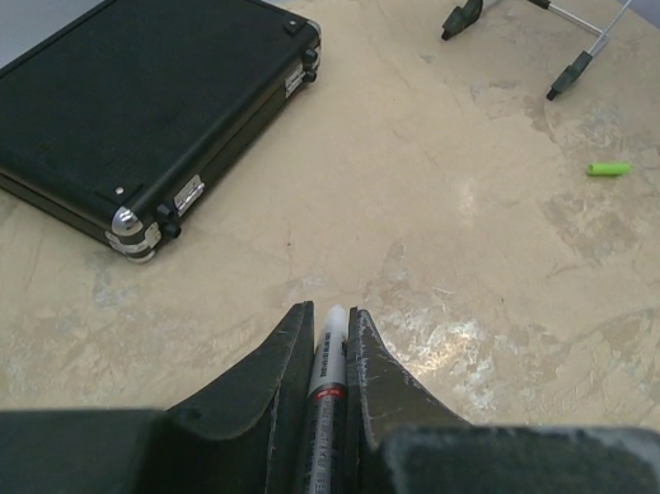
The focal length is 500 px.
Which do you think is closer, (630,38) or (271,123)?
(271,123)

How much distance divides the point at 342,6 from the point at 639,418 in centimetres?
55.6

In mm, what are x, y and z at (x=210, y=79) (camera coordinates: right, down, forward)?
(-108, -152, 450)

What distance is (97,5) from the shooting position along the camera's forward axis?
0.494 metres

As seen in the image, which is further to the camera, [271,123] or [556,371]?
[271,123]

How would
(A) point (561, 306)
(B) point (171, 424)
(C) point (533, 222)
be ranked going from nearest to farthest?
(B) point (171, 424), (A) point (561, 306), (C) point (533, 222)

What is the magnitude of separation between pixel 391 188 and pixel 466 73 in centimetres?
20.6

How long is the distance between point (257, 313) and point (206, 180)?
0.125m

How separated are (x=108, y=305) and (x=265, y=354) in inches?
13.11

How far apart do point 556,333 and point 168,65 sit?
1.360ft

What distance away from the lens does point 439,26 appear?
0.617m

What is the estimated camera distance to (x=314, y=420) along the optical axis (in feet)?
0.322

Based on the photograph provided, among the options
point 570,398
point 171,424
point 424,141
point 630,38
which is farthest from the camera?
point 630,38

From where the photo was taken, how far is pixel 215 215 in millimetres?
446

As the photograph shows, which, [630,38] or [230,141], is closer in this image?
[230,141]

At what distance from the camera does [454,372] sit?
381 mm

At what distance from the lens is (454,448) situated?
0.037 m

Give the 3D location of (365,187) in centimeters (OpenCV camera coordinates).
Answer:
(3.4, -5.7, 47.2)

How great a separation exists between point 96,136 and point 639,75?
61.8 centimetres

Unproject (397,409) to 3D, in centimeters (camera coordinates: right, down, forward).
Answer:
(1.1, 2.6, 7.8)

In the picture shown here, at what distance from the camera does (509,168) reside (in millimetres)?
495

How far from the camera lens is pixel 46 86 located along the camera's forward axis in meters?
0.432

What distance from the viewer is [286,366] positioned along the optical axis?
0.098 metres
